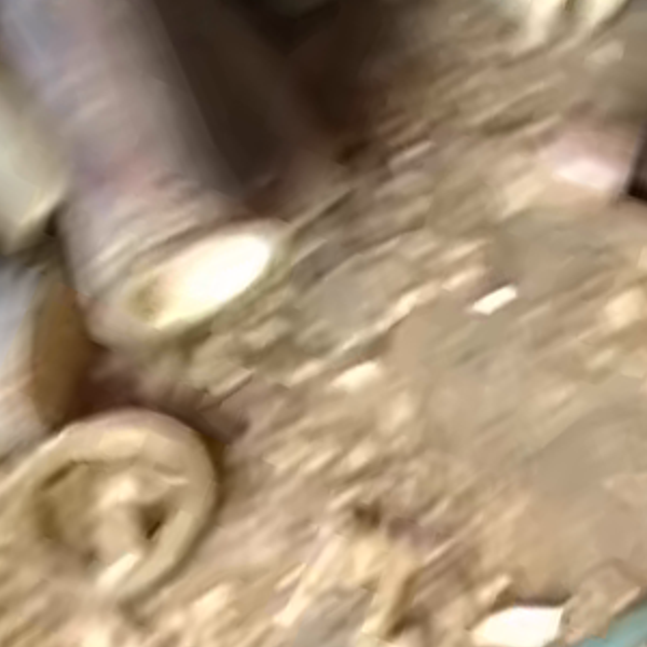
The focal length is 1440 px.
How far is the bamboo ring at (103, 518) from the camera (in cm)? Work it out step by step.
Endpoints: (55, 570), (195, 430)
Real size ≈ 8.2 cm
Apparent size = sqrt((195 - 55)^2 + (570 - 430)^2) = 198 px
Depth = focal length * real size / apparent size = 1440 * 8.2 / 198 = 59.6 cm
